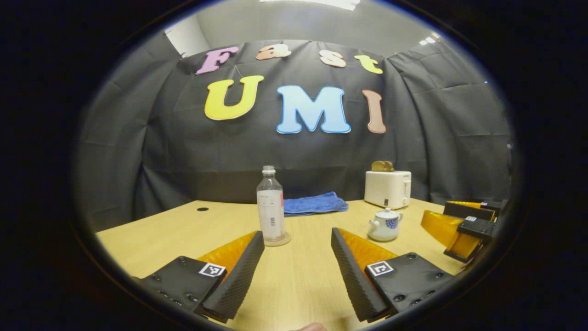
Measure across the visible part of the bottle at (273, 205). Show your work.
Real size ≈ 6.2 cm
Edges: (258, 208), (283, 204)
Apparent size = √((283 - 258)² + (208 - 204)²) = 25 px
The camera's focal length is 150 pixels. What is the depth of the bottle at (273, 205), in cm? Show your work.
Depth = focal length · real size / apparent size = 150 · 6.2 / 25 = 37.2 cm
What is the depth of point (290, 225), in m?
0.469
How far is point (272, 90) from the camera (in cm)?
71.9
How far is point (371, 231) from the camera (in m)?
0.301
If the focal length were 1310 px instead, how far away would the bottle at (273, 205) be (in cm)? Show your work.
Depth = focal length · real size / apparent size = 1310 · 6.2 / 25 = 324.9 cm
